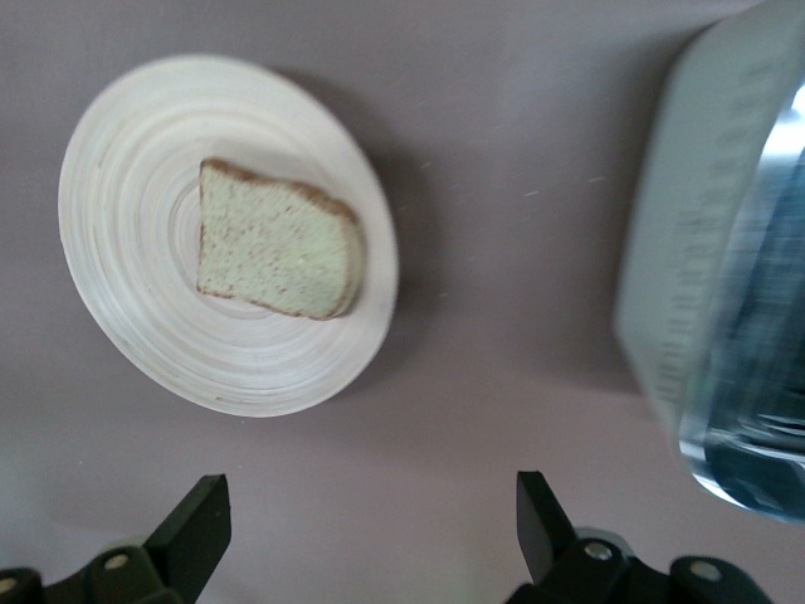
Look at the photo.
range to the plate @ column 235, row 357 from gripper tips (cm) = 32.7
